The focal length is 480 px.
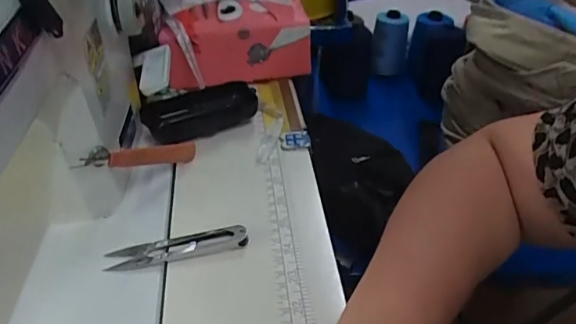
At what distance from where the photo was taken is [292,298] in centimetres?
32.4

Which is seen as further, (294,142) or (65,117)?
(294,142)

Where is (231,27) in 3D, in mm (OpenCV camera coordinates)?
(-58, -138, 493)

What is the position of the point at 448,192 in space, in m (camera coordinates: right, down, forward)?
(0.117, 0.022, 0.351)

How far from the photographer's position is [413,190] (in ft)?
1.175

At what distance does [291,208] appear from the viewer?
1.300ft

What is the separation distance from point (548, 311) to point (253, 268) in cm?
44.9

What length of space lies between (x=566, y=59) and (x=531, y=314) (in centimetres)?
32.2

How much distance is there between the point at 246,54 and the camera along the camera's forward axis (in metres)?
0.504

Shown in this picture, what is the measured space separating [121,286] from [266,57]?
0.949ft

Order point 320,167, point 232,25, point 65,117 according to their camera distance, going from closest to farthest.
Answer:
1. point 65,117
2. point 232,25
3. point 320,167

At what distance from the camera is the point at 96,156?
0.350 metres

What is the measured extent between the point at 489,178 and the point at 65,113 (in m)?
0.295

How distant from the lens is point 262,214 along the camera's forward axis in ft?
1.278

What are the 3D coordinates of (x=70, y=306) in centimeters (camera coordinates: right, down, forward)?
(-14.4, 9.6, 31.9)

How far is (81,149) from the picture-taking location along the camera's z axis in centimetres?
33.8

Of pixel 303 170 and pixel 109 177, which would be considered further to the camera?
pixel 303 170

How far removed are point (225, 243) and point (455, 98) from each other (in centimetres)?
40.6

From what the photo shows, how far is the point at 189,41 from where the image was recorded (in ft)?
1.611

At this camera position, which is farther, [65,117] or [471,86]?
[471,86]

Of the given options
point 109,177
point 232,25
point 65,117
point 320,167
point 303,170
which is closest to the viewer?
point 65,117

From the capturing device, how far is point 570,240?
313mm

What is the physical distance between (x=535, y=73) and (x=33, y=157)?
0.467 meters
